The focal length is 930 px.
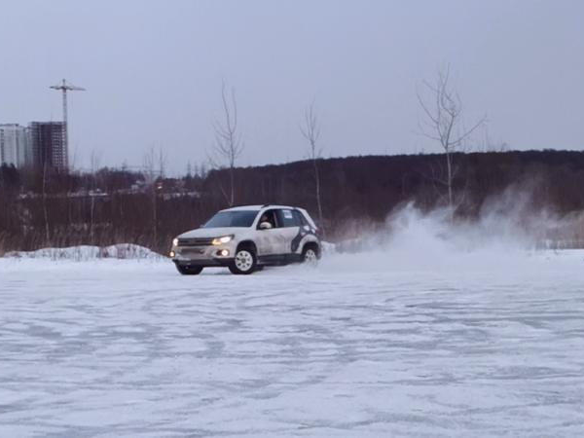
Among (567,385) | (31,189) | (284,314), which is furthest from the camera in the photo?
(31,189)

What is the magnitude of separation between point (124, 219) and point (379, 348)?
1134 inches

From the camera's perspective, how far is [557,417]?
739 cm

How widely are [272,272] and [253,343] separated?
1345 centimetres

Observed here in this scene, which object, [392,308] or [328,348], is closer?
[328,348]

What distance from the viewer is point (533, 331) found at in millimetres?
12293

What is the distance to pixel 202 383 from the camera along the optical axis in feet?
29.5

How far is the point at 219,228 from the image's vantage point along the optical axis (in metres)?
24.3

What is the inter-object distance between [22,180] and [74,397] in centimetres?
3585

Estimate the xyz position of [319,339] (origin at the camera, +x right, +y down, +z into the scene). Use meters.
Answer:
(0.35, 1.53, 11.90)

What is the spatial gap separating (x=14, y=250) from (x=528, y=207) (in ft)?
73.0

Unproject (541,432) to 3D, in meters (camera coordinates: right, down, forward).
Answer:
(1.84, 1.57, 6.89)

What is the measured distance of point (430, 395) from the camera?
830cm

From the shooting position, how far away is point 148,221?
1492 inches

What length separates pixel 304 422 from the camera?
7302 mm

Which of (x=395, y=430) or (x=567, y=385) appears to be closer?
(x=395, y=430)

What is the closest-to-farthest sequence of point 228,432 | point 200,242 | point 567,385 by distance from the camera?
point 228,432 < point 567,385 < point 200,242

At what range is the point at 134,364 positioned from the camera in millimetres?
10174

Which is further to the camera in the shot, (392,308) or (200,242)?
(200,242)

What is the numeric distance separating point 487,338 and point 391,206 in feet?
117

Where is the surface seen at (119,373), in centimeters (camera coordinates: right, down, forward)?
(-178, 159, 963)

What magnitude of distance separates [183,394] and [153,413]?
776 millimetres

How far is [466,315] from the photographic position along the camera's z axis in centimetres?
1411
